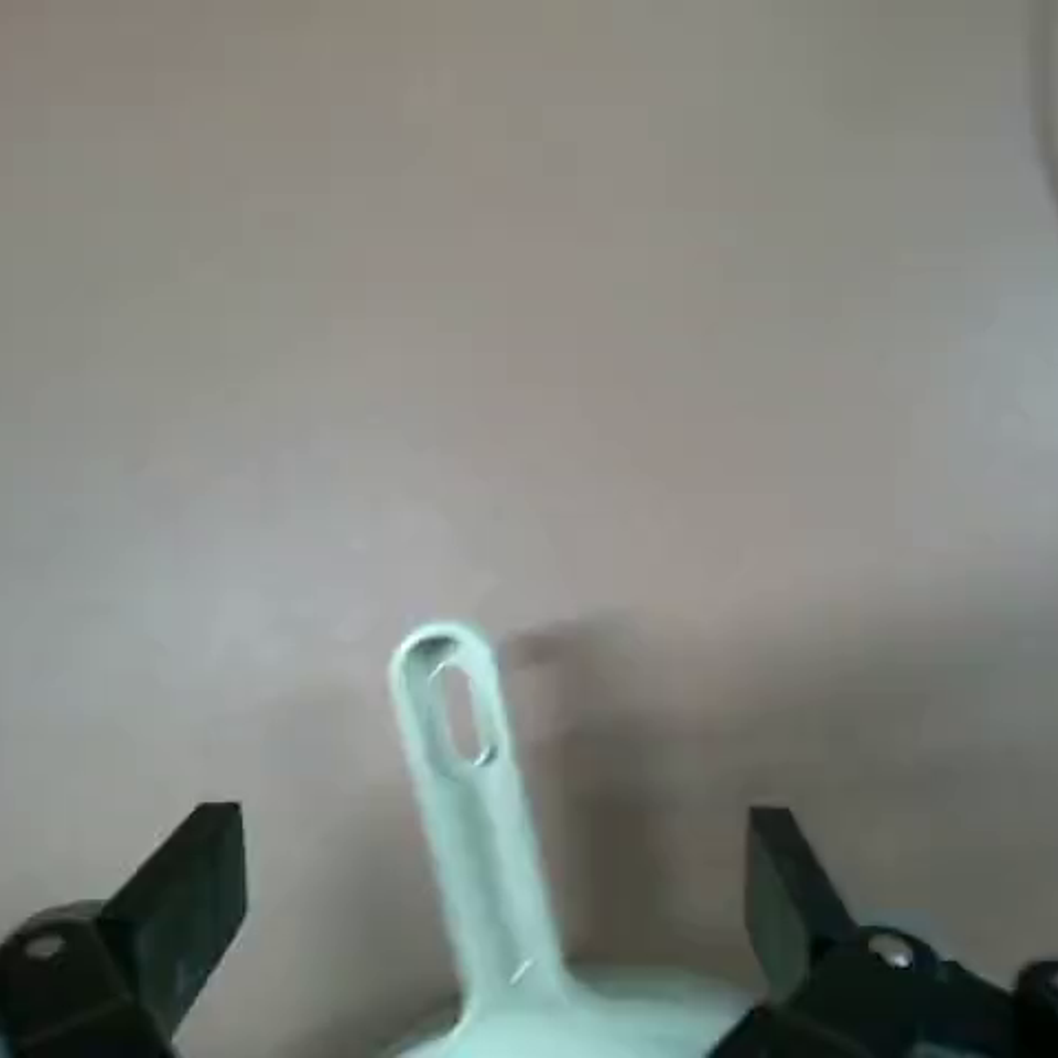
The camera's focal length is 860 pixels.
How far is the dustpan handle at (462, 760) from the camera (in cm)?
28.1
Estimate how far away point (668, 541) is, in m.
0.339
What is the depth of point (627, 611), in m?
0.336
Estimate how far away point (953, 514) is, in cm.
33.5
